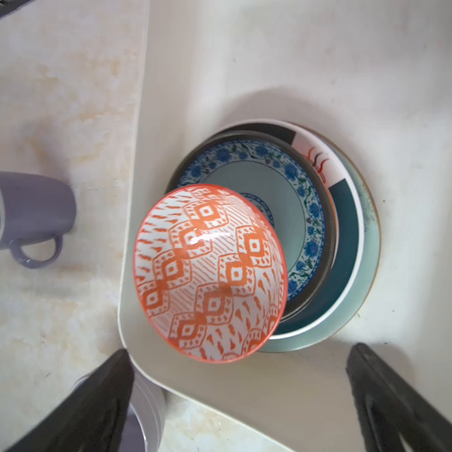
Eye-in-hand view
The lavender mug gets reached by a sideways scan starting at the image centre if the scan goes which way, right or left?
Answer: Left.
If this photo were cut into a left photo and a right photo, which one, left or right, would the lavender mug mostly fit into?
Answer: Left.
